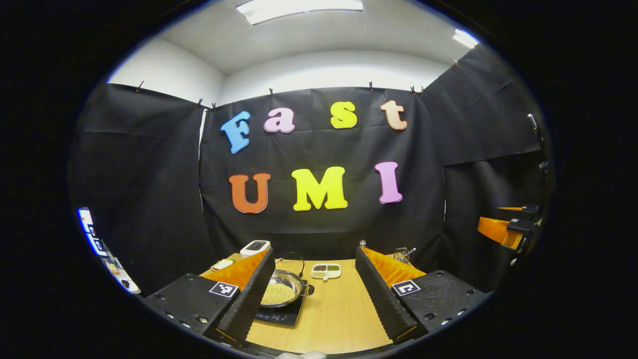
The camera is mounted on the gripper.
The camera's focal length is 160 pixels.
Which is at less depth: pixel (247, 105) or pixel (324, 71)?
Pixel (247, 105).
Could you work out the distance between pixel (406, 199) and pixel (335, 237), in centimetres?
55.8 centimetres.
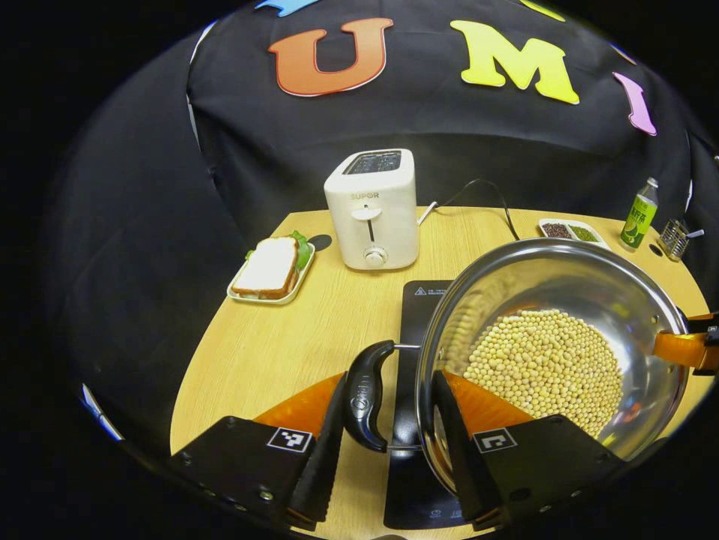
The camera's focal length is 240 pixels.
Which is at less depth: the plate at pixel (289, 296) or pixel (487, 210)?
The plate at pixel (289, 296).
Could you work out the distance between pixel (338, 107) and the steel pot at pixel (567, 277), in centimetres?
58.5 centimetres.
